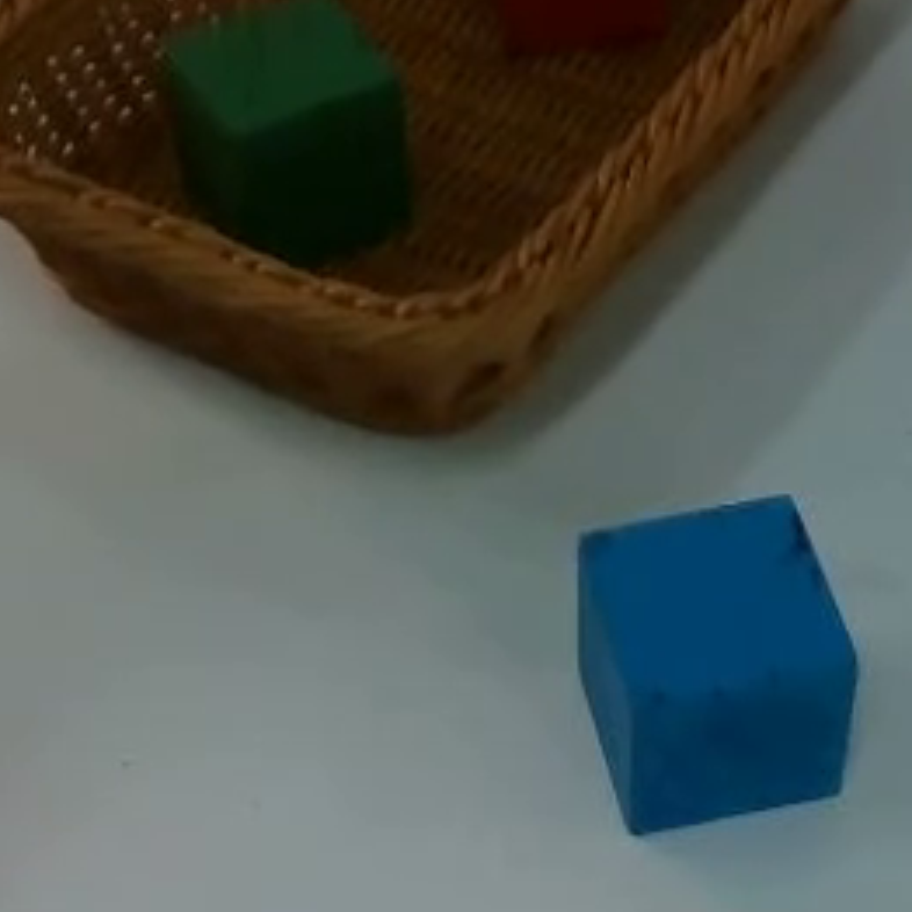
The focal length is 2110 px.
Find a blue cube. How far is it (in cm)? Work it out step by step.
Pixel: (711, 635)
Edge pixels: (689, 513), (748, 810)
Apparent span = √((748 − 689)² + (810 − 513)²) = 303 px
Actual span ≈ 6.7 cm
Distance = focal length × actual span / apparent span = 2110 × 6.7 / 303 = 46.7 cm
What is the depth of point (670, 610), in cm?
44.7
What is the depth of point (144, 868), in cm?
47.0
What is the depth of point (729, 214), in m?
0.606
